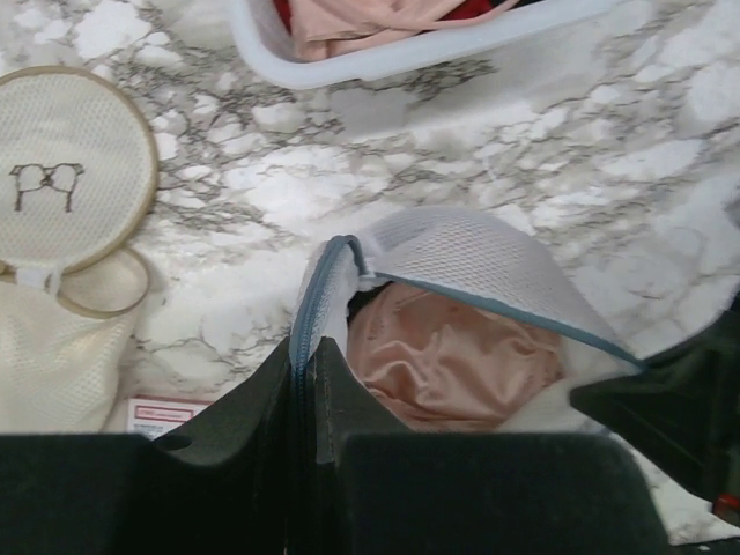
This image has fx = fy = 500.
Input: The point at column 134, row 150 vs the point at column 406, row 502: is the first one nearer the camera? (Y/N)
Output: N
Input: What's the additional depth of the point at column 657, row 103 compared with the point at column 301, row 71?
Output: about 5 in
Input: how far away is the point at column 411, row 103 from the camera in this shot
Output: about 15 in
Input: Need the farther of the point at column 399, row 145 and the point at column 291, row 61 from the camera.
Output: the point at column 399, row 145
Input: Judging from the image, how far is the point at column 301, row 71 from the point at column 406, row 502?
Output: about 11 in
